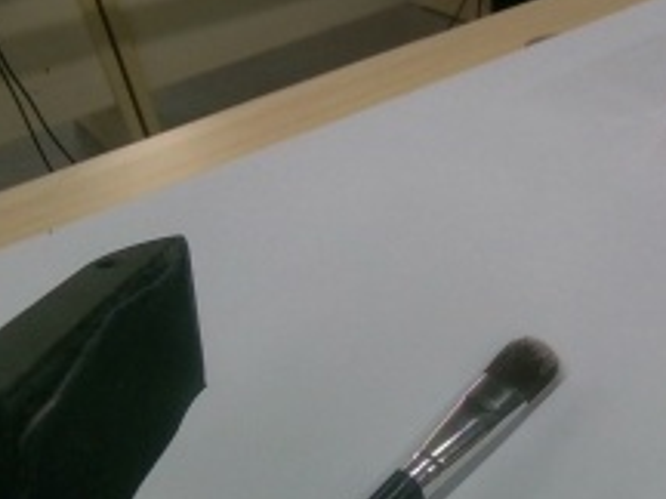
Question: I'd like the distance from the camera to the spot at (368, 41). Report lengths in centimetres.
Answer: 198.8

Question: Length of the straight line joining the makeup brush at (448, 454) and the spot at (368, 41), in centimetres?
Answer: 191.7

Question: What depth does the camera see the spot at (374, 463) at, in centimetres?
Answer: 20.3

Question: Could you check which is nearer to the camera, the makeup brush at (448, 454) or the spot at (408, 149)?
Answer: makeup brush at (448, 454)

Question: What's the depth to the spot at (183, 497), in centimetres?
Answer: 20.6

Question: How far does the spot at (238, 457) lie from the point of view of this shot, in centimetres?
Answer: 21.3

